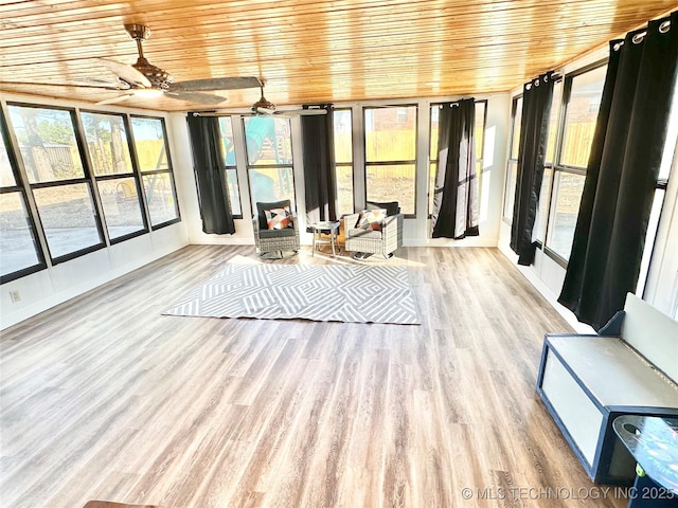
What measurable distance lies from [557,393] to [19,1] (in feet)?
11.5

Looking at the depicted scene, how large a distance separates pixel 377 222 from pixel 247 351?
2953mm

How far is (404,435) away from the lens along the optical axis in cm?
208

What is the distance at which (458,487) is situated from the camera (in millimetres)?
1763

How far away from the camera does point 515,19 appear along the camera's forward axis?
6.91 feet

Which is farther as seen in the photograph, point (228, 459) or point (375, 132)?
point (375, 132)

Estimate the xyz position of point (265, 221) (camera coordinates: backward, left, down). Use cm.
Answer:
(-562, 121, -53)

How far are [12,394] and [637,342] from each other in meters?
4.31

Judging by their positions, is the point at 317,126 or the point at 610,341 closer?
the point at 610,341

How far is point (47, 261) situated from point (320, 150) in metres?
3.98

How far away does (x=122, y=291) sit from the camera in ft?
14.6

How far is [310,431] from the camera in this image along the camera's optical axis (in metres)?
2.15

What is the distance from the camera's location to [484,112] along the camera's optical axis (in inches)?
213

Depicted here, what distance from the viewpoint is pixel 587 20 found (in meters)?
2.18

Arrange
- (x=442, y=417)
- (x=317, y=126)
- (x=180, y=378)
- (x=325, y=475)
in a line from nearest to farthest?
1. (x=325, y=475)
2. (x=442, y=417)
3. (x=180, y=378)
4. (x=317, y=126)

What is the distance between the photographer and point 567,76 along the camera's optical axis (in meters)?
3.44

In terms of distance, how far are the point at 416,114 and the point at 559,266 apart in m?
3.29

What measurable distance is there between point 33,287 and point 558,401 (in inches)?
202

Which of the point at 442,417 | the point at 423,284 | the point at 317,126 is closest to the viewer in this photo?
the point at 442,417

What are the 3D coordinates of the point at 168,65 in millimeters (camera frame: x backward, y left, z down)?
(-2906, 1443, -1605)

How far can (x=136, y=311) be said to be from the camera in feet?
12.7

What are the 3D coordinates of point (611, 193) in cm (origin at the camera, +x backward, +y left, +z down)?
(-241, -192, -43)

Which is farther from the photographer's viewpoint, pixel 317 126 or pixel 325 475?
pixel 317 126
